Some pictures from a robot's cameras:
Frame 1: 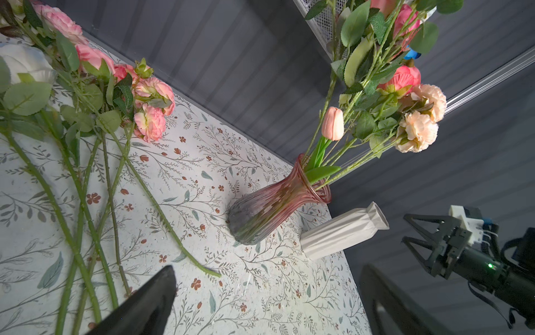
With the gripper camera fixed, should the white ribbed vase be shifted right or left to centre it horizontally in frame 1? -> Left.
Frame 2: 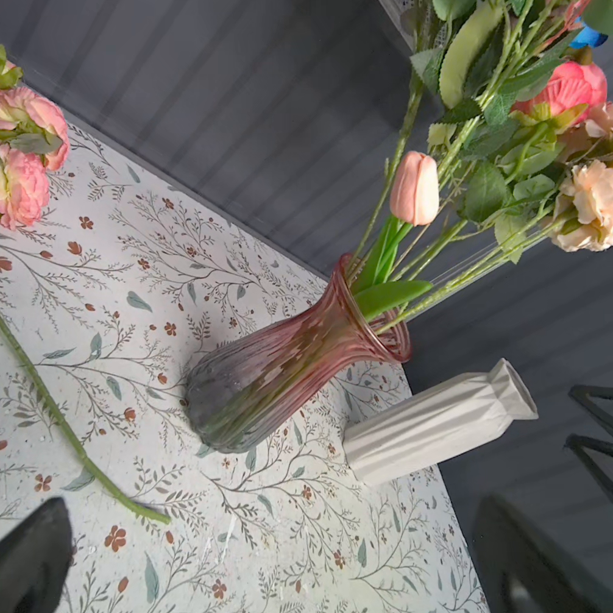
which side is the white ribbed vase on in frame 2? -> Right.
